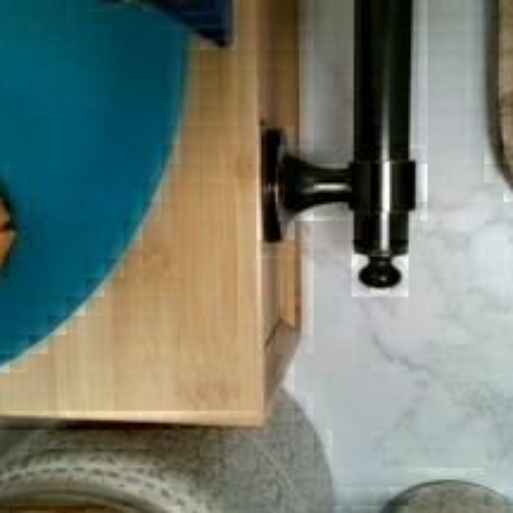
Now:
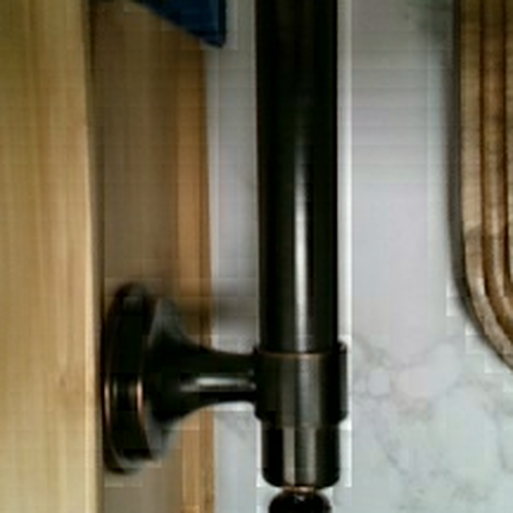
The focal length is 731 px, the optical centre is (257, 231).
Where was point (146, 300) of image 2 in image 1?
[273, 130]
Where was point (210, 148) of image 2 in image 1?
[299, 39]
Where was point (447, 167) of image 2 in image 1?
[486, 51]
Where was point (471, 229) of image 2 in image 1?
[505, 94]
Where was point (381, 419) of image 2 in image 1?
[429, 249]
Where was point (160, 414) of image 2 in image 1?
[290, 206]
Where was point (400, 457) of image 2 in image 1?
[444, 278]
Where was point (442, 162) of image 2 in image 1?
[482, 47]
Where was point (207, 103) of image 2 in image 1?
[298, 3]
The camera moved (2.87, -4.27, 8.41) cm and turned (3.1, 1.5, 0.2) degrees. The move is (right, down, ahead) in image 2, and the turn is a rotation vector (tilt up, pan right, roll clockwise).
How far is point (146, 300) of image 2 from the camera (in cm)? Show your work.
Same point in image 1: (273, 130)
Lens distortion: small
Without the rotation = (273, 130) rotated by (-3.1, -1.5, -0.2) degrees = (254, 170)
Parallax in y = 170 − 300 = -130 px
Pixels from centre = 170 − 231 = -61 px
Depth = (focal length × move down − pixels from centre × move ahead) / parallax = (731 × (-4.27) − (-61) × 8.41) / (-130) = (-3121.37 − (-513.01)) / (-130) = -2608.36 / (-130) = 20.1 cm
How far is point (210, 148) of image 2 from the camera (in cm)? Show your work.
Same point in image 1: (299, 39)
Lens distortion: small
Without the rotation = (299, 39) rotated by (-3.1, -1.5, -0.2) degrees = (279, 81)
Parallax in x = 279 − 210 = 69 px
Pixels from centre = 279 − 257 = 22 px
Depth = (focal length × move right − pixels from centre × move ahead) / parallax = (731 × 2.87 − 22 × 8.41) / 69 = (2097.97 − 185.02) / 69 = 1912.95 / 69 = 27.7 cm
